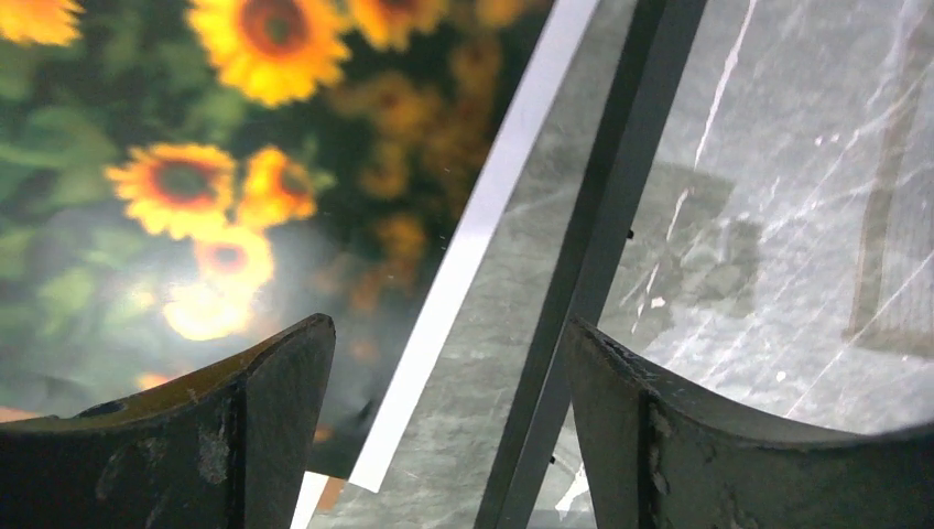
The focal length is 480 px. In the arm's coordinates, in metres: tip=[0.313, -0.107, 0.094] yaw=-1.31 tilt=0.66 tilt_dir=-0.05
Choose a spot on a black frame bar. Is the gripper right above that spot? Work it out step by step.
Black frame bar: pixel (647, 65)
Spot straight below the gripper: (413, 259)
Gap right in the image ~ 0.111 m
Gap up in the image ~ 0.089 m
Image right, in the arm's axes = (cos(yaw), sin(yaw)) = (cos(-1.31), sin(-1.31)) = (0.258, -0.966)
Image up, in the arm's axes = (-sin(yaw), cos(yaw)) = (0.966, 0.258)
Move = gap right * image right + gap up * image up = 0.111 * (0.258, -0.966) + 0.089 * (0.966, 0.258) = (0.115, -0.084) m
Target = tip + move = (0.313, -0.107) + (0.115, -0.084) = (0.428, -0.191) m
Distance to move = sqrt(0.115**2 + (-0.084)**2) = 0.142 m
Lined up (within 0.02 m)? 0.142 >= 0.02, so no
